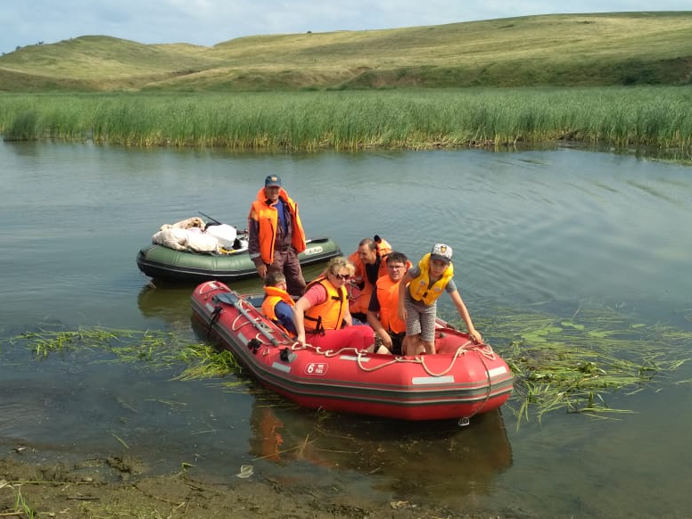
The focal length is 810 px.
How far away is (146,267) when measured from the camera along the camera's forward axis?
9706 millimetres

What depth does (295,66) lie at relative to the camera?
6533 cm

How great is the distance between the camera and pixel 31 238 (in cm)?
1212

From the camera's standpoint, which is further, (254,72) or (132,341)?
(254,72)

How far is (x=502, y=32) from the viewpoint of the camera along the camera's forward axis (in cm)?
7658

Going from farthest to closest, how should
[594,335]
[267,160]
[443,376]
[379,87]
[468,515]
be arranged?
[379,87] → [267,160] → [594,335] → [443,376] → [468,515]

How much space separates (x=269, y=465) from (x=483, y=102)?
2180 cm

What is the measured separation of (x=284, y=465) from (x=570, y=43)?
62.7 m

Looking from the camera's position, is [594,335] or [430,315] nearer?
[430,315]

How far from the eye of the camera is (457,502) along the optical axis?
501 centimetres

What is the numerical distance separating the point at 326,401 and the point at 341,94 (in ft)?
117

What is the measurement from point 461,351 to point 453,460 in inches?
31.9

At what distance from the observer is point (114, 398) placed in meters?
6.42

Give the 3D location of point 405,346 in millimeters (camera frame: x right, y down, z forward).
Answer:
(475, 698, 6555)

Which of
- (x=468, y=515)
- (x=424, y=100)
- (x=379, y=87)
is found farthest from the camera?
(x=379, y=87)

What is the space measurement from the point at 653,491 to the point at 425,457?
4.71ft

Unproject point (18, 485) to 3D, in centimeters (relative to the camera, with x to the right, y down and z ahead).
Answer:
(-200, 138, 489)

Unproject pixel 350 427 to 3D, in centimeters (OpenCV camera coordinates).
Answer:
(3, 124, 604)

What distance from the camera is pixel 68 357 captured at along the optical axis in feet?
23.9

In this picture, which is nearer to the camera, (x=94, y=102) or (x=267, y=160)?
(x=267, y=160)

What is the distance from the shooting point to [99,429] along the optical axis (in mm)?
5839

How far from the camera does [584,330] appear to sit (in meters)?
8.04

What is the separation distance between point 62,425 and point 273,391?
1.65 m
